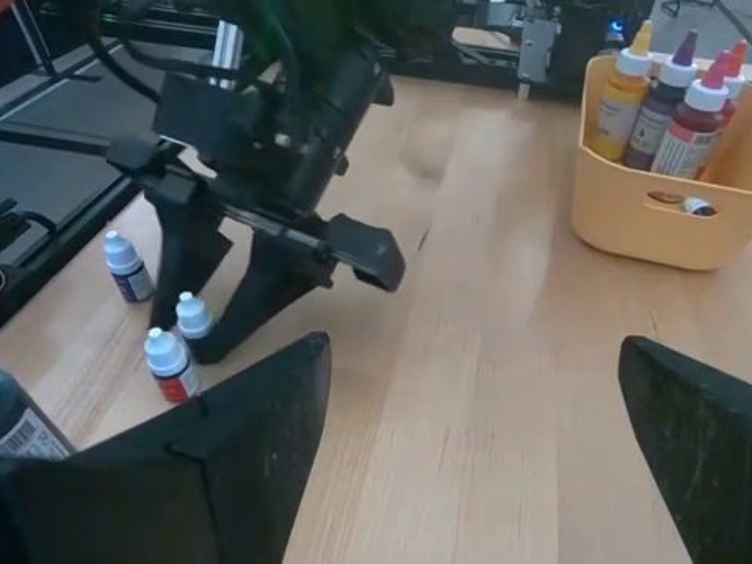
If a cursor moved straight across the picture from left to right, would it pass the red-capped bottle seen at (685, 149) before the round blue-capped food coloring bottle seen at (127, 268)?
No

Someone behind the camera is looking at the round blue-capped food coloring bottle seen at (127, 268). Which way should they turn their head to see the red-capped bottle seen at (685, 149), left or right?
Right

